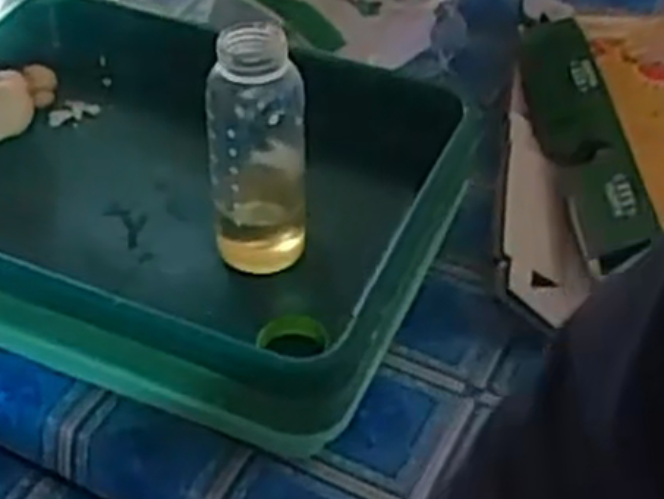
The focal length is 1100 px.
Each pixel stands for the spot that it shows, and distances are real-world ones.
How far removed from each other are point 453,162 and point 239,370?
0.644 ft

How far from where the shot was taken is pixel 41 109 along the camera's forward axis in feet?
2.54

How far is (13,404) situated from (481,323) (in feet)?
0.98

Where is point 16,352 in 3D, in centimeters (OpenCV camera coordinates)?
(-19.3, 6.3, 67.3)

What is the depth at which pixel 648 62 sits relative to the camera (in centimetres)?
85.3

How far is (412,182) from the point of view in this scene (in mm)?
763

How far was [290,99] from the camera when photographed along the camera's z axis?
59.7 cm

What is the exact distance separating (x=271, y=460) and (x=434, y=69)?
16.36 inches

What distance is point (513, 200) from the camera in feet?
2.58

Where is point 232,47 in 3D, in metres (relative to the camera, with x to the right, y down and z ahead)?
(-0.055, -0.111, 0.598)

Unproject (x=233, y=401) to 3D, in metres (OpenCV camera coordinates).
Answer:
(-0.053, 0.080, 0.595)

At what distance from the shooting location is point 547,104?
0.83 meters

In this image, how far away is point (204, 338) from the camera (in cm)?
58.2

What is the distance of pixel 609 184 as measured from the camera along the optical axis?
76.9cm

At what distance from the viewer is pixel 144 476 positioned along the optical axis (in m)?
0.65
